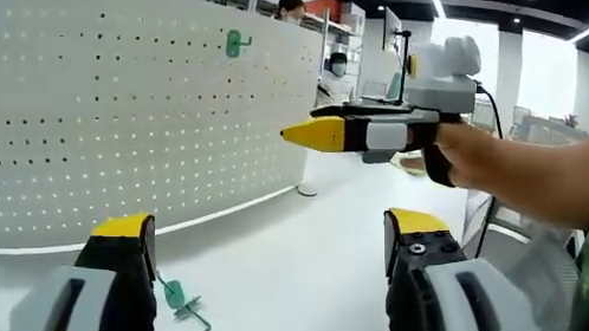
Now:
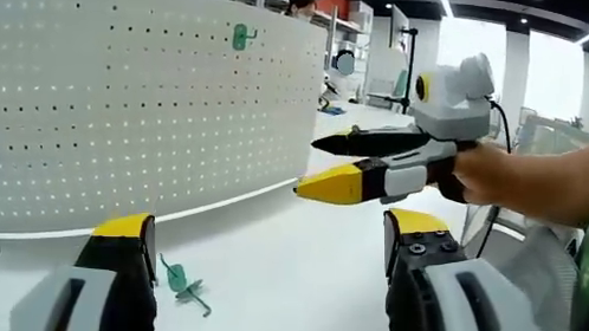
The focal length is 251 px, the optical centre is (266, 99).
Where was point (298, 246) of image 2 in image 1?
[297, 257]
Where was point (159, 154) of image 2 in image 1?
[151, 167]
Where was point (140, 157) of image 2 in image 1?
[132, 171]
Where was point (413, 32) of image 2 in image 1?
[406, 34]
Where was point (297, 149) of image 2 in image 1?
[292, 157]
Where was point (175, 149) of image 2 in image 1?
[168, 161]
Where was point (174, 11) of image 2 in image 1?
[165, 17]
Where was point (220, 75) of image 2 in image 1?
[213, 83]
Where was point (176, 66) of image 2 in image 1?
[168, 76]
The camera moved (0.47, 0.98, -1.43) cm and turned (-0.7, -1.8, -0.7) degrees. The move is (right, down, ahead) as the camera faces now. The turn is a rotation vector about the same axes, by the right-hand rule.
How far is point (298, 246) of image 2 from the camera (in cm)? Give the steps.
Match in image 1: (297, 257)
Lens distortion: too large to triangulate
Estimated depth ≈ 35.3 cm
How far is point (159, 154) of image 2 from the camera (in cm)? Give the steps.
Match in image 1: (151, 167)
Lens distortion: too large to triangulate
Estimated depth ≈ 34.9 cm
